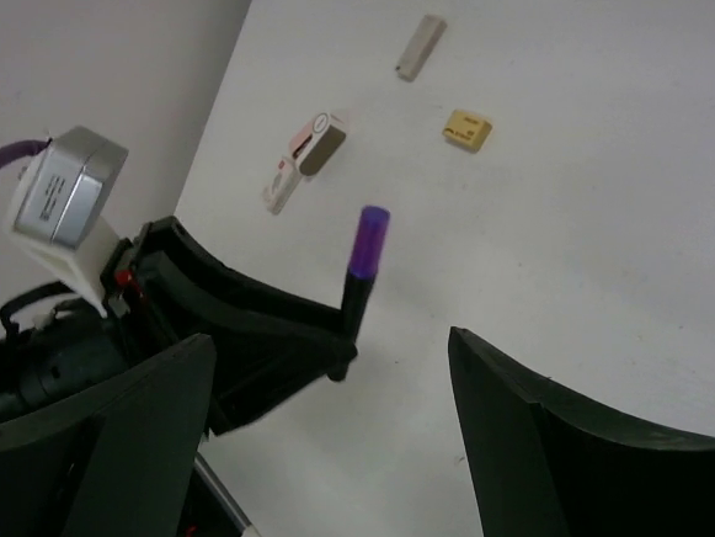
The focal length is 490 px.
Depth-wise, the surface at (389,461) exceeds the surface at (586,294) by 7cm.
The estimated depth of the surface at (665,329) from the camera is 27cm.
The surface at (84,25) has a depth from the camera of 60cm.
Looking at the surface at (666,356) and the surface at (508,318), the one further back is the surface at (508,318).
Along the camera's viewing axis, the surface at (708,320) is 26cm out.
The distance of the surface at (389,461) from the surface at (586,294) is about 19cm.
